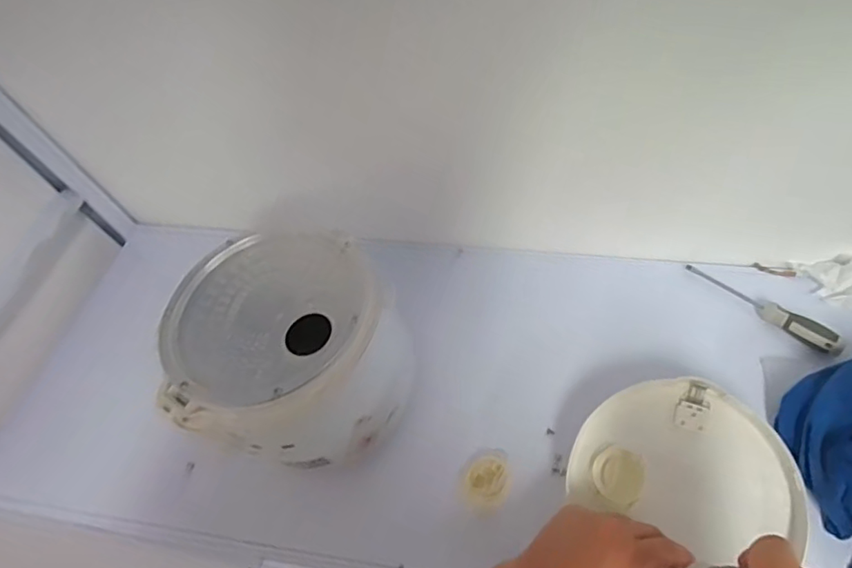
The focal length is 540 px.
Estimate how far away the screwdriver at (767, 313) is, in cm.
64.8
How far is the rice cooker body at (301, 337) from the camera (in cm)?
54.2
